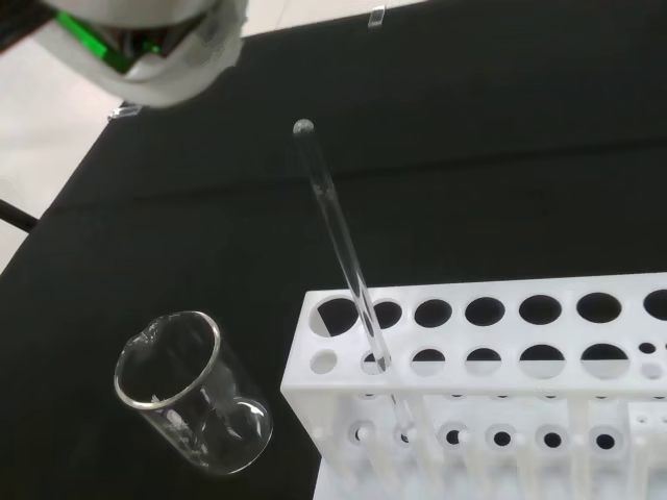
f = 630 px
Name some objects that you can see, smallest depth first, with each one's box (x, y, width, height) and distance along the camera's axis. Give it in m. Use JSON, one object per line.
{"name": "glass stirring rod", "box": [293, 119, 117, 313], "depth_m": 0.239}
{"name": "white test tube rack", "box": [281, 273, 386, 227], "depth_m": 0.302}
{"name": "glass beaker", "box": [115, 311, 158, 164], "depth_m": 0.415}

